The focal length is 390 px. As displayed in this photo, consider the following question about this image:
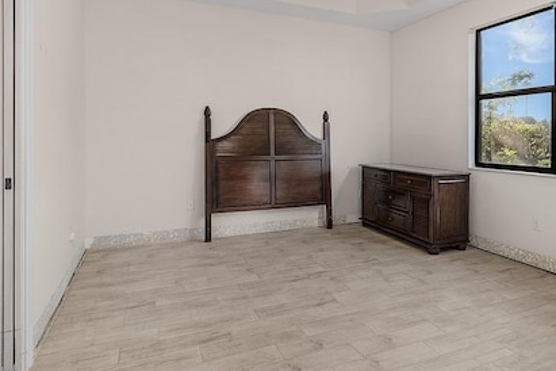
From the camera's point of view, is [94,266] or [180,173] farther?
[180,173]

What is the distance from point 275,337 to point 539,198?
267 centimetres

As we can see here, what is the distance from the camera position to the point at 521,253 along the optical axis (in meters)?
3.56

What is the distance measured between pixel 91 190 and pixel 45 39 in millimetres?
2143

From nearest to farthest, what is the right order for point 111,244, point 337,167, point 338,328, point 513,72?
1. point 338,328
2. point 513,72
3. point 111,244
4. point 337,167

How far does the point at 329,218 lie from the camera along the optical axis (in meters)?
4.99

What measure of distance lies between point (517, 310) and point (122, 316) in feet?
8.67

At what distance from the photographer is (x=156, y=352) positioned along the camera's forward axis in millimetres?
2310

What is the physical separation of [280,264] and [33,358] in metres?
1.96

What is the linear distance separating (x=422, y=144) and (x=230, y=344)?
3511mm

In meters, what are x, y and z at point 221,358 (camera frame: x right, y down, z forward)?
(-0.29, 0.90, 2.22)

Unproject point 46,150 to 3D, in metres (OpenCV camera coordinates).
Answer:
(-1.36, -0.22, 2.45)

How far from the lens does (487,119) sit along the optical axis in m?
3.98

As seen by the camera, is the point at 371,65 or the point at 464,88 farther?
the point at 371,65

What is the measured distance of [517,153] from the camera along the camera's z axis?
3.68 meters

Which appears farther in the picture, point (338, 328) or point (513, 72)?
point (513, 72)

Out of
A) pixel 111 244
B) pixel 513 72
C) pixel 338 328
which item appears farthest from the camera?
pixel 111 244

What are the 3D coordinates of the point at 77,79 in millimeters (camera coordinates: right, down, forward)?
(-1787, -973, 3634)

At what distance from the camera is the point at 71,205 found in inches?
133

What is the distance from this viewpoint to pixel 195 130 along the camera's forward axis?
4547 mm

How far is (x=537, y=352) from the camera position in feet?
6.94

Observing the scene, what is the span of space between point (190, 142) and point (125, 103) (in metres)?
0.78

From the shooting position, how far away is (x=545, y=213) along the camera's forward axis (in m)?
3.31
